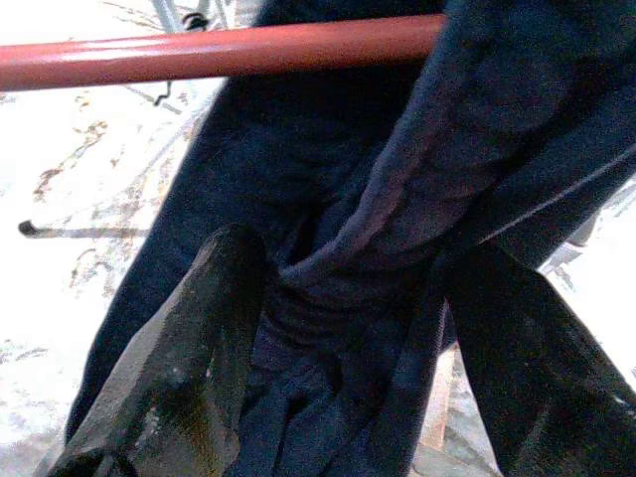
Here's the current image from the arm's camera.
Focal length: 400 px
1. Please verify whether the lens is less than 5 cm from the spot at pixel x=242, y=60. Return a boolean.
False
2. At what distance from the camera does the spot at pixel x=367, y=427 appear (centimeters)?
11.9 cm
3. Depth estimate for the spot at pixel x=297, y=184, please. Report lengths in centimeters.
9.5 cm
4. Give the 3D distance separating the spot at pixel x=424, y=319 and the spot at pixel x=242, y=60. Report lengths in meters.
0.072 m
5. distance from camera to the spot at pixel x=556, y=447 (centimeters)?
5.9 cm
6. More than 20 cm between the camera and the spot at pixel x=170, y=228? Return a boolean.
False
